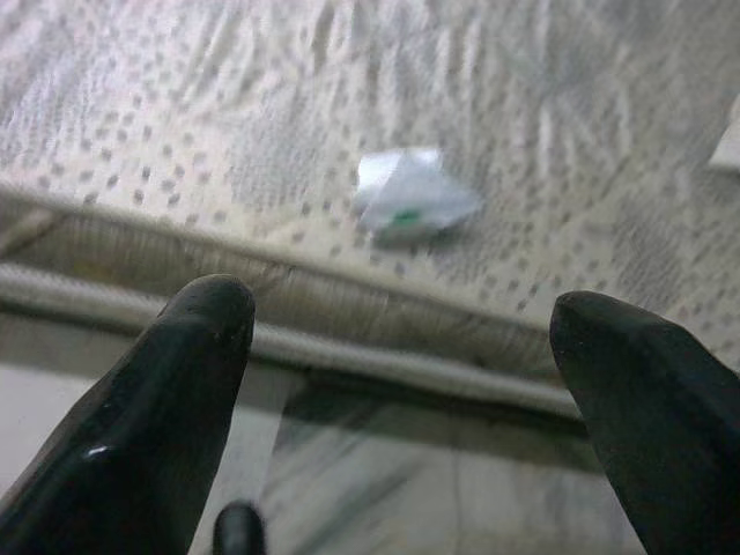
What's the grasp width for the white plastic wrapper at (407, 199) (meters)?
0.078

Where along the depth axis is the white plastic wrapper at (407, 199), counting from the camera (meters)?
0.332

